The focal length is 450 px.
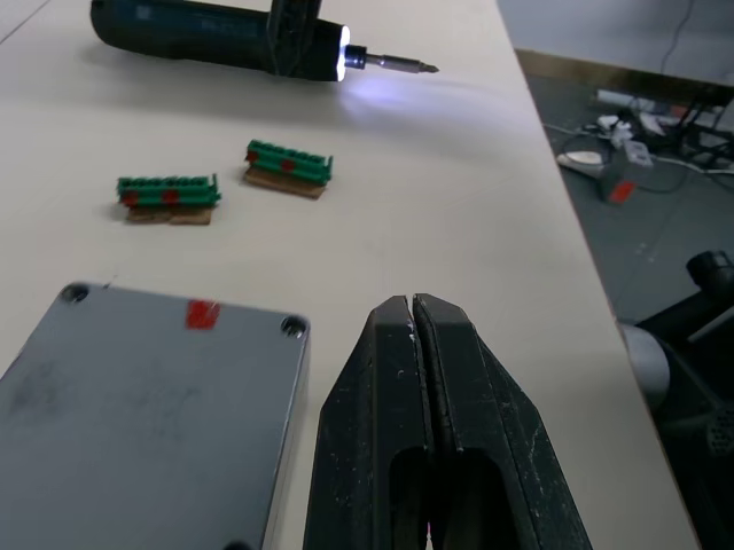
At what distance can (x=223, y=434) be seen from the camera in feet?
0.380

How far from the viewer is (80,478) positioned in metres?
0.105

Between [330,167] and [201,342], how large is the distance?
0.536 feet

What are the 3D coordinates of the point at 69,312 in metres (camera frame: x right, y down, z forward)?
(-0.088, 0.011, 0.132)

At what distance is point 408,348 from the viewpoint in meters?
0.071

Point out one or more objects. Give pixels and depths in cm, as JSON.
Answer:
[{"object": "lid", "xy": [139, 391], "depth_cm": 12.0}]

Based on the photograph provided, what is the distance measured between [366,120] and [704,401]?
0.287 metres

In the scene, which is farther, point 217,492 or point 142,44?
point 142,44

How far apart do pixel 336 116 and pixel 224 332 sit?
0.221 meters

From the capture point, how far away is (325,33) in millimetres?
317

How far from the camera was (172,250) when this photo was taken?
0.225 metres

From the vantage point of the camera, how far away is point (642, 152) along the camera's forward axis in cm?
112.7

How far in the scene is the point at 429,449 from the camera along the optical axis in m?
0.059

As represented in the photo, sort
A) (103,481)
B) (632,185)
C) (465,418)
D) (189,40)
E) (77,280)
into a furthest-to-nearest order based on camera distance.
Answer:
(632,185) > (189,40) > (77,280) > (103,481) > (465,418)

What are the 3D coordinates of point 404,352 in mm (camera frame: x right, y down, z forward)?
(6, 12, 70)

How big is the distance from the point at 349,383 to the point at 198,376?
0.073 metres

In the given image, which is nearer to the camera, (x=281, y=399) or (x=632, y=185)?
(x=281, y=399)

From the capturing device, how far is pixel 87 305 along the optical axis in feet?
0.440
